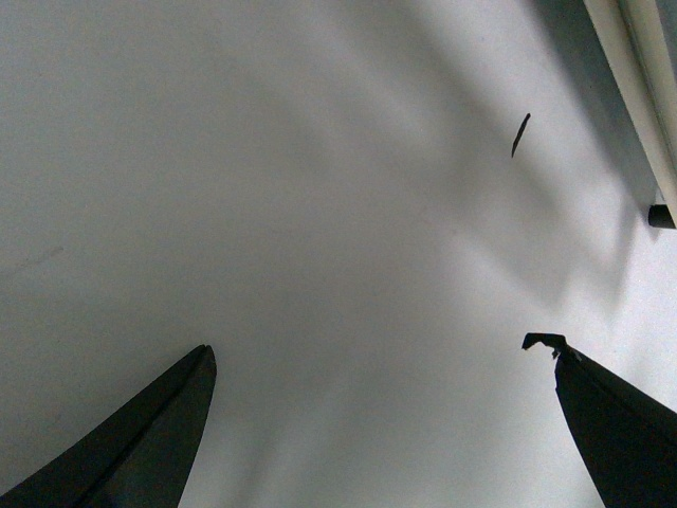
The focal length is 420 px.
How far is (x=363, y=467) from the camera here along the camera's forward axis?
0.458 ft

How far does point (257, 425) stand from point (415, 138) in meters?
0.098

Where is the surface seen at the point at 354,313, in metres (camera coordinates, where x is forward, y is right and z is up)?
(0.129, 0.005, -0.016)

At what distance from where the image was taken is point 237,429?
108 millimetres

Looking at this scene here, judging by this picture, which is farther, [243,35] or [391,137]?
[391,137]

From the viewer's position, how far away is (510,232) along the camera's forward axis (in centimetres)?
18.1

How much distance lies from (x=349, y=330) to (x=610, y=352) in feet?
0.817

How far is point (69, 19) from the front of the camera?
7.7 centimetres

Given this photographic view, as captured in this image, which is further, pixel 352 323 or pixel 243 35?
pixel 352 323

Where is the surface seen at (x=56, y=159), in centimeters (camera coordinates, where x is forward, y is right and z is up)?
(7.8, -5.3, 1.9)

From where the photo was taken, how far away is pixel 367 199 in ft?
0.414

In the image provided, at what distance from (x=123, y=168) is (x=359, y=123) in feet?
0.210

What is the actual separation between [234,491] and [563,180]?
0.196 m

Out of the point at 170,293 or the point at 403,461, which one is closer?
the point at 170,293

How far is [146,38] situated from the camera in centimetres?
8.5

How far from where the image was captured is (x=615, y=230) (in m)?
0.263

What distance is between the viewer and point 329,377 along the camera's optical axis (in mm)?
125

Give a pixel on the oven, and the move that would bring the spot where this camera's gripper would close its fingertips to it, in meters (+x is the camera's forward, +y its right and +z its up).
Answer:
(645,95), offset (0.068, 0.116, 0.088)
